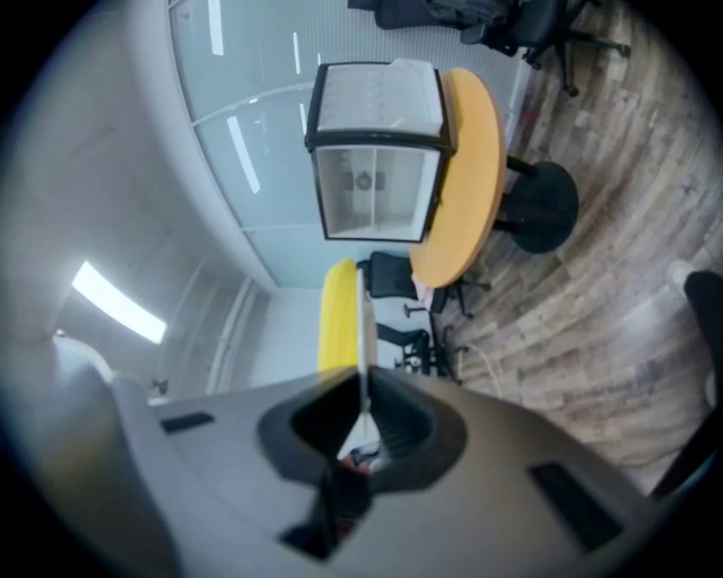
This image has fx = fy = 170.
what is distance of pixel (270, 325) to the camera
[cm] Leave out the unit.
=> 221.8
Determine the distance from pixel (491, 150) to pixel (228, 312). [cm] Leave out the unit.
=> 329.2
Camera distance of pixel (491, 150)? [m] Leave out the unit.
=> 0.266
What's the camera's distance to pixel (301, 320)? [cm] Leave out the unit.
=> 223.8
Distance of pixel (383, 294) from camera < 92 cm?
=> No.
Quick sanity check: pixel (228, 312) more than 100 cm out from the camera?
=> Yes.
